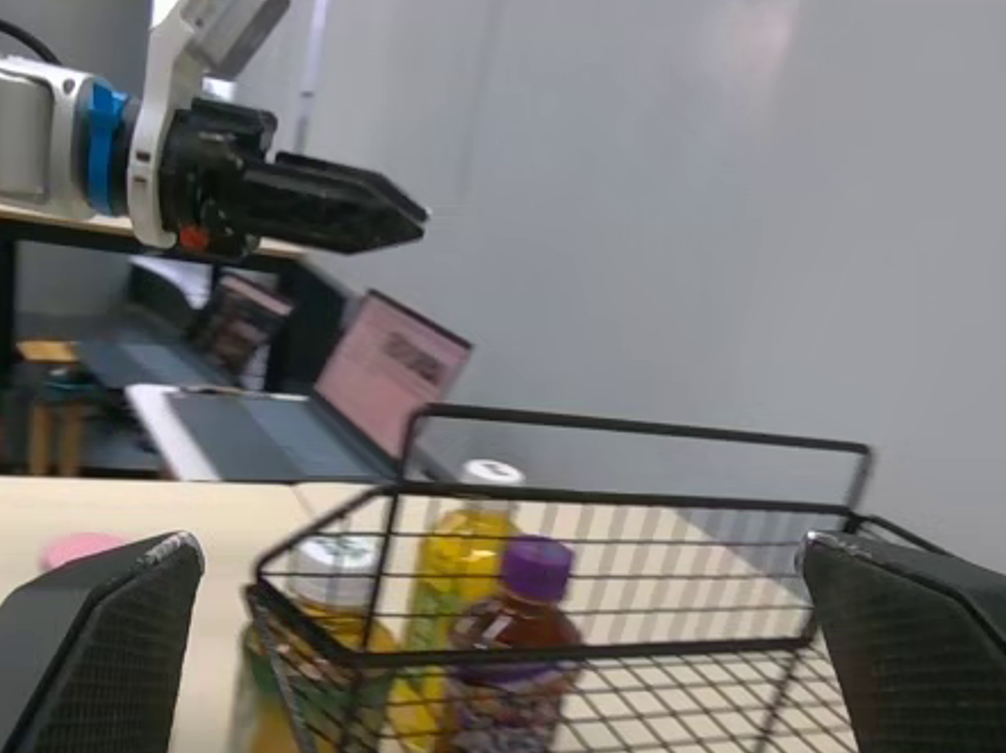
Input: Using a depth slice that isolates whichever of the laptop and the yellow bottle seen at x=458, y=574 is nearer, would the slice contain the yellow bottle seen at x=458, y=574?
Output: Yes
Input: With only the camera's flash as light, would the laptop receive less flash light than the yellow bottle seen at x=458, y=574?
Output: Yes
